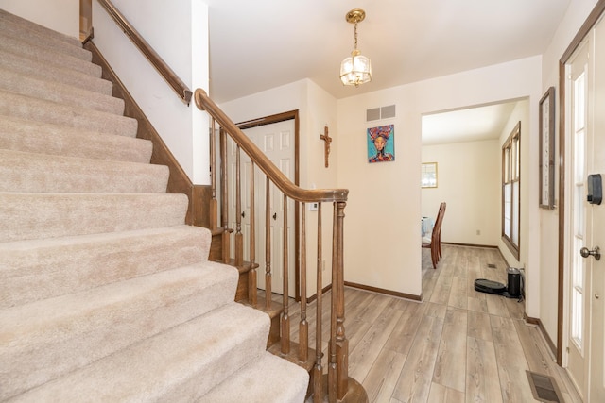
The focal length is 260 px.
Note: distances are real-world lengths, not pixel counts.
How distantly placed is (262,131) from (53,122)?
202cm

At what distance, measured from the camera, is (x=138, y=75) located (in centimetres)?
204

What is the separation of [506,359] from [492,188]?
16.3ft

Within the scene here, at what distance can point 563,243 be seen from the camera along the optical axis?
1831mm

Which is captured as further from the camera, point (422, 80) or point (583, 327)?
point (422, 80)

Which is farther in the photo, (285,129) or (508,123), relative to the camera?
(508,123)

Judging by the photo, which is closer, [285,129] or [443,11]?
[443,11]

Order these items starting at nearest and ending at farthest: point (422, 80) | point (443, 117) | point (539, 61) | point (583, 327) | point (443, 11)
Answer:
point (583, 327)
point (443, 11)
point (539, 61)
point (422, 80)
point (443, 117)

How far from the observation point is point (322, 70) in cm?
272

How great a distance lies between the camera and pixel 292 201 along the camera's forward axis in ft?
9.79

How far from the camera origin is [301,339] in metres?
1.30

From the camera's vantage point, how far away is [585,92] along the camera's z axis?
5.01 feet

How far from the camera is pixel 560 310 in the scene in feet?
6.04

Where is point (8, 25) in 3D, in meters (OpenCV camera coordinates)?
(-2.32, -1.40, 2.07)

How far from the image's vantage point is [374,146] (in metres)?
3.22

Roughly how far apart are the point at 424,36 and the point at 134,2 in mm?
2319

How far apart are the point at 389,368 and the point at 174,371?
1.53m

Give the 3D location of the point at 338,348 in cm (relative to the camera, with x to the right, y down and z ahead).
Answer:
(18, 71, 126)

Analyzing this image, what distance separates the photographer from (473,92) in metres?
2.68

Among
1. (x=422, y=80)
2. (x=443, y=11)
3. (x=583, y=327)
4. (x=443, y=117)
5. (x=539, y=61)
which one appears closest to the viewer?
(x=583, y=327)

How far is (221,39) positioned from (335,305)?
89.2 inches

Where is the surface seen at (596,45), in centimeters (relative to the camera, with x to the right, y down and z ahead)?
(156, -83, 139)

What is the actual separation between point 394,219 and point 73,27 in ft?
14.8
